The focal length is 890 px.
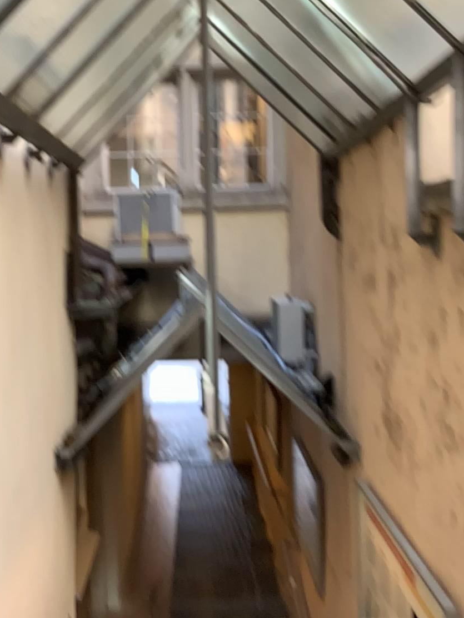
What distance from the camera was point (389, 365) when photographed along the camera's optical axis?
4170mm

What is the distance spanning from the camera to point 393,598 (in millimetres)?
4053

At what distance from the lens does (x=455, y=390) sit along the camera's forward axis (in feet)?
10.4

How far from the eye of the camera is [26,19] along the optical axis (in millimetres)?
2861

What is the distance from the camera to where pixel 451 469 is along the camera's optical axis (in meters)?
3.24

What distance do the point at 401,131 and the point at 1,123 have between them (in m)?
1.61

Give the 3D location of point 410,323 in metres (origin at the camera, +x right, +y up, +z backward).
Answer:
(0.75, -0.06, -3.79)

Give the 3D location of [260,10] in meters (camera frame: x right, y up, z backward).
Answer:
(0.13, 1.35, -4.02)

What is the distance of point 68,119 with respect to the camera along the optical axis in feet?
13.9

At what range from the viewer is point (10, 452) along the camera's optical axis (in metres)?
4.16

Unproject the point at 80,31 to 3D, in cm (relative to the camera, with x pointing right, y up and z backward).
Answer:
(-59, 108, -341)

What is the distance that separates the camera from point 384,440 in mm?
4256

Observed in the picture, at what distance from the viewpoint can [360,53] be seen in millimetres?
3376
